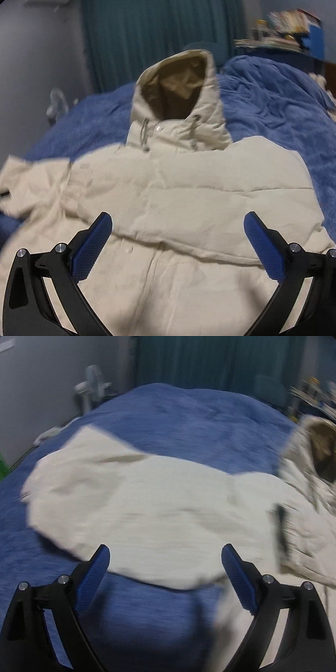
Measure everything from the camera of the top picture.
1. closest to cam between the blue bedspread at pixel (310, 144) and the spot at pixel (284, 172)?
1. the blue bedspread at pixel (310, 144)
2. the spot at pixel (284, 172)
2.
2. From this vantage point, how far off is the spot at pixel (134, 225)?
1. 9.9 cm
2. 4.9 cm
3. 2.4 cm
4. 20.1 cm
4.
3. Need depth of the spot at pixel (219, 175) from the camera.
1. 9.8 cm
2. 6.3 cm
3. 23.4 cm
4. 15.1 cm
3.
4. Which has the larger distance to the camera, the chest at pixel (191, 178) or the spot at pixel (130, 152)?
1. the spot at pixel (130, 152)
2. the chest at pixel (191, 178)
1.
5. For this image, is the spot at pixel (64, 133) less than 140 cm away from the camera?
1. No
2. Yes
2.
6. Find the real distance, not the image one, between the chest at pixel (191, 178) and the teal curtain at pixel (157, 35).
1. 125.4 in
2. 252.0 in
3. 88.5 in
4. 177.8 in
3.
